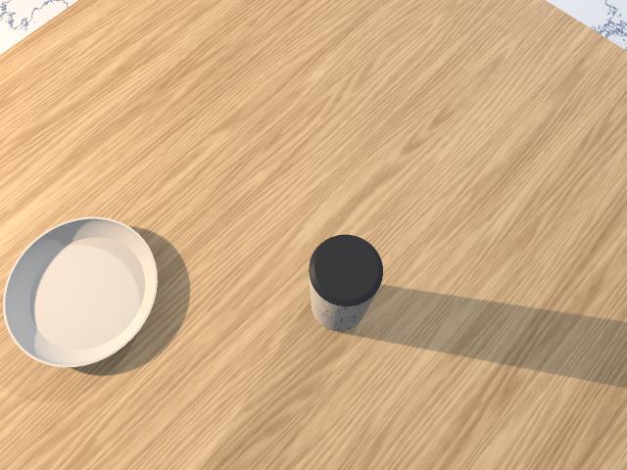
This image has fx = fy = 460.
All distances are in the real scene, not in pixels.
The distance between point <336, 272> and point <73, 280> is 28.9 cm.
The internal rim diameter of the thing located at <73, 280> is 14.2 cm.
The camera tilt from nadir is 20 deg.
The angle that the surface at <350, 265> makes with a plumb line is 90 deg.
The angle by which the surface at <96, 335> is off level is 0 deg.
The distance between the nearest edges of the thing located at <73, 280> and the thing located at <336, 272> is 14.8 cm.
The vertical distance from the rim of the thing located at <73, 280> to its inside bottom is 1.4 cm.
